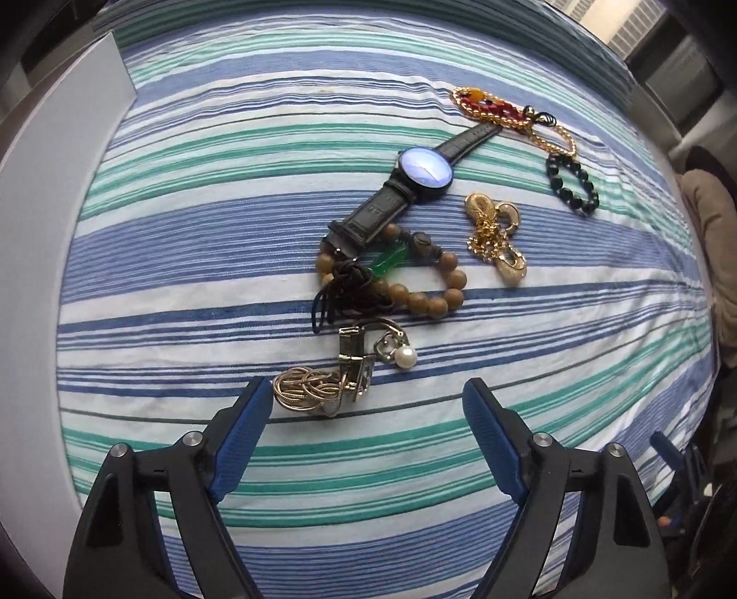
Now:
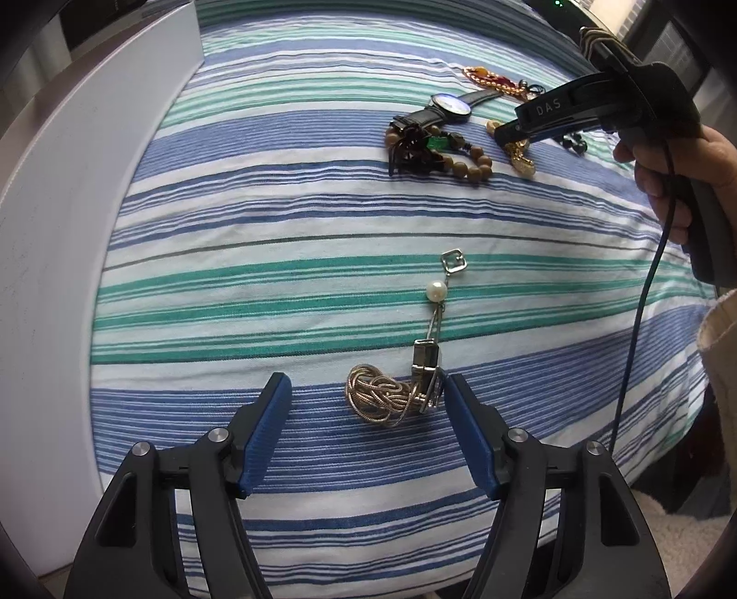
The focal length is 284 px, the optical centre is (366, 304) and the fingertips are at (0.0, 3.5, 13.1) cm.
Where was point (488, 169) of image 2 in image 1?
[458, 294]
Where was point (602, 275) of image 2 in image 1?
[580, 402]
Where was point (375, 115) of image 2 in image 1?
[312, 204]
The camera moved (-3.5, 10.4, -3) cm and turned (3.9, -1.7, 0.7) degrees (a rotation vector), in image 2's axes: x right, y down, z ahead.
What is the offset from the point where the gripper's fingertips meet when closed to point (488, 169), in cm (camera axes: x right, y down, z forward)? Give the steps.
Match in image 1: (458, 294)
Lens distortion: too large to triangulate
Depth: about 17.5 cm
Right of the camera: about 8.9 cm
Down from the camera: about -9.8 cm
Offset = (right, down, depth) - fingertips = (8.9, -9.8, 17.5) - (0.0, 3.5, 13.1) = (8.9, -13.3, 4.4) cm
Would closing now pinch that exact spot? no
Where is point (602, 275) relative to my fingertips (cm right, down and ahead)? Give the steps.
Match in image 1: (580, 402)
Lens distortion: too large to triangulate
Depth: about 17.6 cm
Right of the camera: about 19.8 cm
Down from the camera: about -2.4 cm
Offset = (right, down, depth) - fingertips = (19.8, -2.4, 17.6) - (0.0, 3.5, 13.1) = (19.8, -5.9, 4.5) cm
Would closing now pinch that exact spot? no
